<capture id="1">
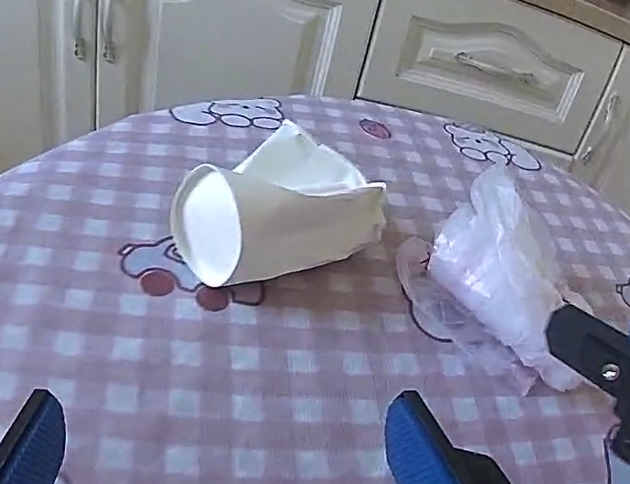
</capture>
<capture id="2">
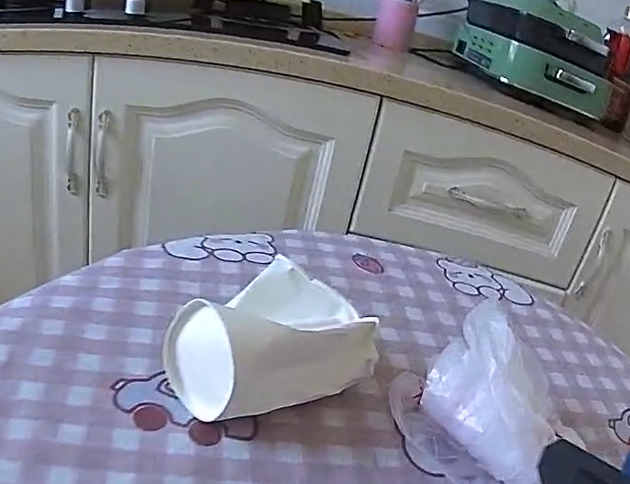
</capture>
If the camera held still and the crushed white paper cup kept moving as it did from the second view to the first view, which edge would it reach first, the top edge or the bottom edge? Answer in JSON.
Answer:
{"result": "the top edge"}
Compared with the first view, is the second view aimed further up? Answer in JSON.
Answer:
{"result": "yes"}
